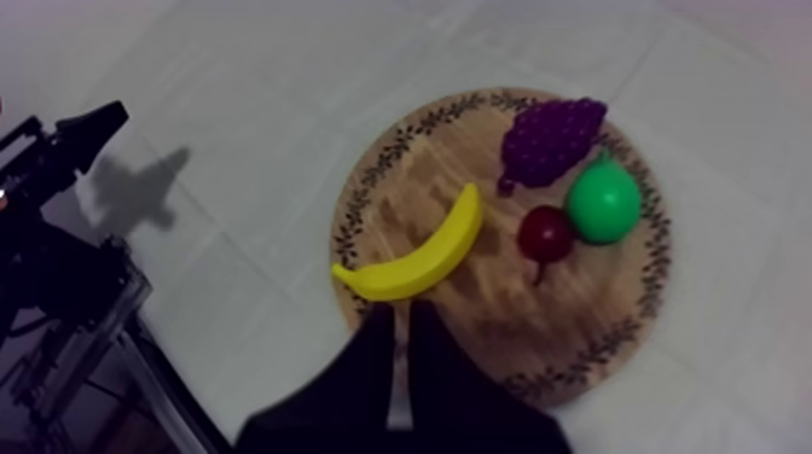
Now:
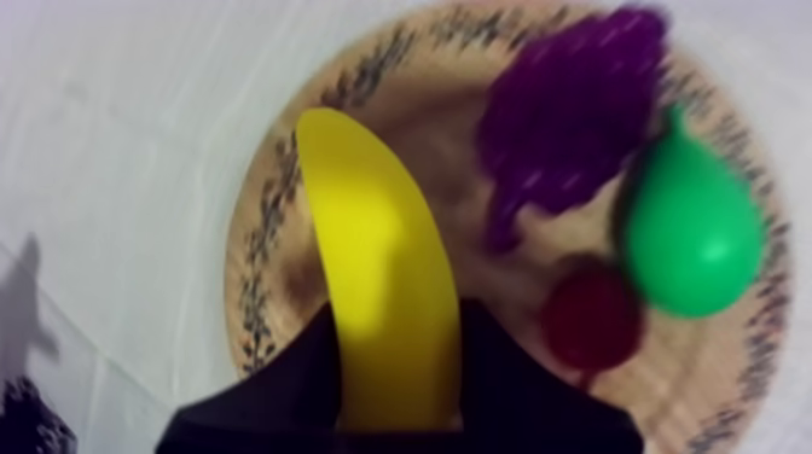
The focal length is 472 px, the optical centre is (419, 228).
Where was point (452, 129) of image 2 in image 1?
[491, 145]
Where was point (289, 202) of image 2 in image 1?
[397, 158]
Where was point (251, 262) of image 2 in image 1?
[364, 183]
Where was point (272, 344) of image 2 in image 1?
[360, 229]
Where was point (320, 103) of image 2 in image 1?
[428, 117]
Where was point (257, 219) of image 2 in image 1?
[376, 162]
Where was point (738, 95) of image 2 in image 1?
[647, 159]
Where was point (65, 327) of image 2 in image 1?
[190, 208]
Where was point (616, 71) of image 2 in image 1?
[573, 120]
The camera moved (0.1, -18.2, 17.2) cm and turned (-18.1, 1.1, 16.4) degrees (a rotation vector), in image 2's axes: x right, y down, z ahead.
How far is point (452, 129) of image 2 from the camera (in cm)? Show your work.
In image 1: (491, 145)
Lens distortion: small
Corrected for the turn = (491, 145) rotated by (18.1, -1.1, -16.4) degrees = (437, -40)
Parallax in y = -40 - 129 = -169 px
Pixels from centre = -40 - 228 = -268 px
Depth = (focal length · move down - pixels from centre · move ahead) / parallax = (472 · (-18.2) - (-268) · 17.2) / (-169) = (-8590.4 - (-4609.6)) / (-169) = -3980.8 / (-169) = 23.6 cm
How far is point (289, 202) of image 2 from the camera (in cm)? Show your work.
In image 1: (397, 158)
Lens distortion: small
Corrected for the turn = (397, 158) rotated by (18.1, -1.1, -16.4) degrees = (342, 6)
Parallax in y = 6 - 202 = -196 px
Pixels from centre = 6 - 228 = -222 px
Depth = (focal length · move down - pixels from centre · move ahead) / parallax = (472 · (-18.2) - (-222) · 17.2) / (-196) = (-8590.4 - (-3818.4)) / (-196) = -4772 / (-196) = 24.3 cm
